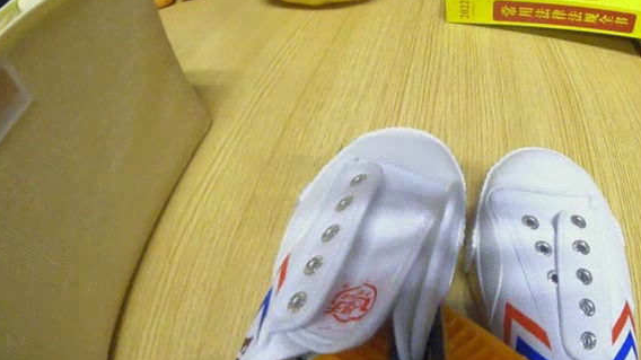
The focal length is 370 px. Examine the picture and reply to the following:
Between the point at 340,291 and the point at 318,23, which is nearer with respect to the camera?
the point at 340,291

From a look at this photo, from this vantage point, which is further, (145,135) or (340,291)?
(145,135)

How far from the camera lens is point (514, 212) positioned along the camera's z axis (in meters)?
0.160

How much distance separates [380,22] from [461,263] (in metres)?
0.301

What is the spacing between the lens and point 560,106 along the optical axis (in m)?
0.253

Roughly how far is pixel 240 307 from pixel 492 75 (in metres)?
0.287

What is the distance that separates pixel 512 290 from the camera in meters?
0.135

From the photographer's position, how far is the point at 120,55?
18.1 cm

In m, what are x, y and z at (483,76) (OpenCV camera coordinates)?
(0.138, -0.104, 0.287)

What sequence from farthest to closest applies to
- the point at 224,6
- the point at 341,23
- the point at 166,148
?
the point at 224,6 > the point at 341,23 > the point at 166,148

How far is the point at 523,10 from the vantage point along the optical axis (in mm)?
297

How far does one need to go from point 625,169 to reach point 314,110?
0.830 feet

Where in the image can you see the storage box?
(43, 191)

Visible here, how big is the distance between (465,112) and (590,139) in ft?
0.346

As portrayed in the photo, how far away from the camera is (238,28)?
40.0 cm

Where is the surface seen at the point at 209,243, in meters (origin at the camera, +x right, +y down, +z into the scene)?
(-0.076, 0.048, 0.237)

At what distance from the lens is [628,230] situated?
18.2 centimetres

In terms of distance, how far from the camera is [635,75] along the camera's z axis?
0.261 metres
